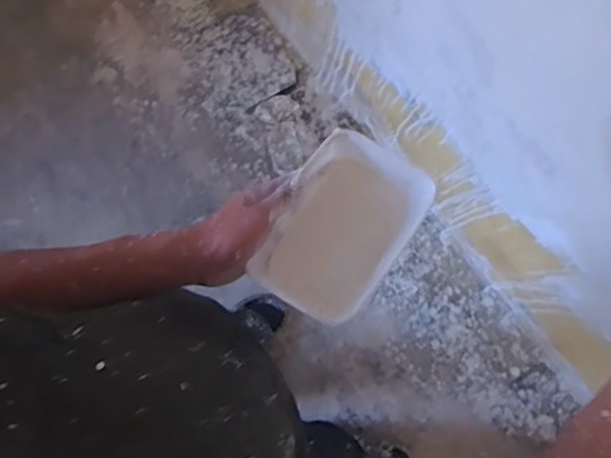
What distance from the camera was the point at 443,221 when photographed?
1484mm

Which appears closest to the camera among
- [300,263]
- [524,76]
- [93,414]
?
[93,414]

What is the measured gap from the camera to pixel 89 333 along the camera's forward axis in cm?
33.0

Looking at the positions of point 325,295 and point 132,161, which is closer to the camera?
point 325,295

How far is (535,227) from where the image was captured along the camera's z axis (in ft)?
3.444

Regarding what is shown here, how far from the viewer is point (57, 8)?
4.832 feet

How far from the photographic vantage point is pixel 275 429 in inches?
18.26

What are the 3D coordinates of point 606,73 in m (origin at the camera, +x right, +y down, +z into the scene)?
(0.325, -0.168, 0.646)

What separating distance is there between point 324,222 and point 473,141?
51.8cm

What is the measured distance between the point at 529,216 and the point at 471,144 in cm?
15.9

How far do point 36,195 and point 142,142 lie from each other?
0.266m

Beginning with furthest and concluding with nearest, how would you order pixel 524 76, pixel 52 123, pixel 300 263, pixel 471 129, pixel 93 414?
1. pixel 52 123
2. pixel 471 129
3. pixel 524 76
4. pixel 300 263
5. pixel 93 414

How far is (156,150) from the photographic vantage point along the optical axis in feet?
4.816

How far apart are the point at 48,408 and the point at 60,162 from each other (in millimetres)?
1292

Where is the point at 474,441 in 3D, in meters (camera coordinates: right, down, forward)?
(0.407, 0.513, 1.461)

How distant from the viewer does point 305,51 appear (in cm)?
147.4

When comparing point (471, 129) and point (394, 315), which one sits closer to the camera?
point (471, 129)

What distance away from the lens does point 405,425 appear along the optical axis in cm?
144.9

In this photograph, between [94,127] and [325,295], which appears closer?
[325,295]

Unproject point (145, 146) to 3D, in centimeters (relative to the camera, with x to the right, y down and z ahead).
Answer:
(-37.5, -19.4, 146.5)

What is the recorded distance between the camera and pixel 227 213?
0.547 meters

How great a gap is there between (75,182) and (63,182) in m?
0.027

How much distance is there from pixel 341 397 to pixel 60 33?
108.0cm
